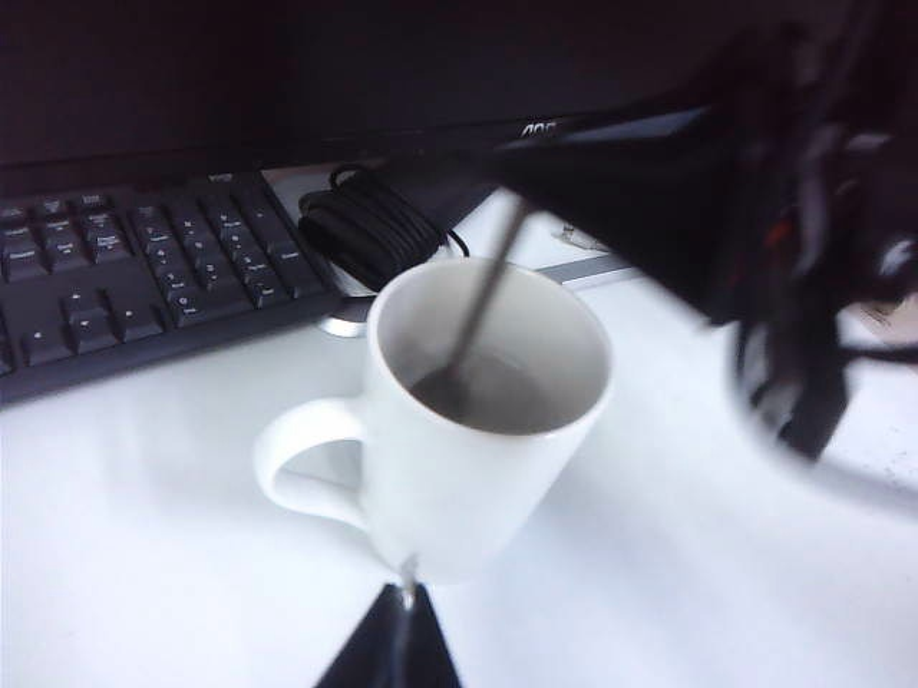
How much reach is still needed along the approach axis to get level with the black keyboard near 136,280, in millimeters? Along where the gripper points, the separation between its tips and the black keyboard near 136,280 is 237 mm.
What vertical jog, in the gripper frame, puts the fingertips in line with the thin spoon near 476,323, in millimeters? The up/down offset of the thin spoon near 476,323 from the tool axis, in gripper coordinates, is 36 mm down.
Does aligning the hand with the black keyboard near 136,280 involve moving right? nope
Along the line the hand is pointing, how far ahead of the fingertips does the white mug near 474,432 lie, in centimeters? In the pointing direction, the distance still to close between the jaws and the white mug near 474,432 is 8.5 cm.
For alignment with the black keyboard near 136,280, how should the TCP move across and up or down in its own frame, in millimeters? In the gripper's frame, pointing the fingers straight at the black keyboard near 136,280 calls for a shift of 161 mm left and 51 mm down.
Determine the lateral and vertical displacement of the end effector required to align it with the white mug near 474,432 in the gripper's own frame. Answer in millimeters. To line the gripper up with the white mug near 474,432 in its own frame, it should move 9 mm right and 32 mm down.
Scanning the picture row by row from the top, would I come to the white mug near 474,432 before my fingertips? Yep.
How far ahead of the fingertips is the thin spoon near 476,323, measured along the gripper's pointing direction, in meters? The approach depth from the fingertips to the thin spoon near 476,323 is about 0.161 m.
